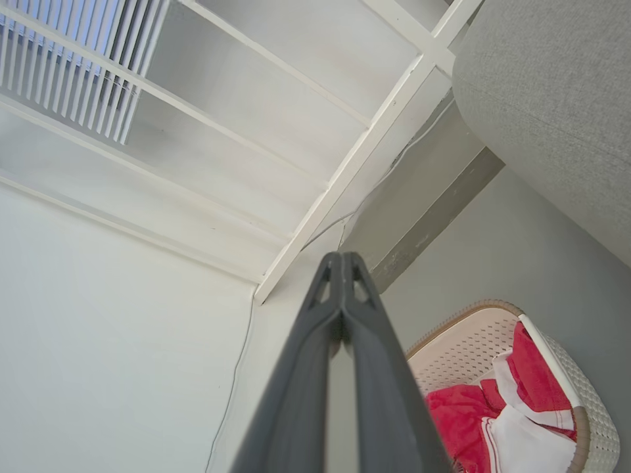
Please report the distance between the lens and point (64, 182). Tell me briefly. Approximately 892 mm.
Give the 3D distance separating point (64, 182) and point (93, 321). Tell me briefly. 389 mm or so.
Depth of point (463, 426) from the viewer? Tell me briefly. I'd estimate 433 mm.
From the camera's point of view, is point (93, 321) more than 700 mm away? Yes.
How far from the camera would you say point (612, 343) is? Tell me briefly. Somewhere near 380 mm.
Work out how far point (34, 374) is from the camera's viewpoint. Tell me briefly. Estimated at 823 mm.
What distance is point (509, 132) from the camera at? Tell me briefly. Roughly 300 mm.
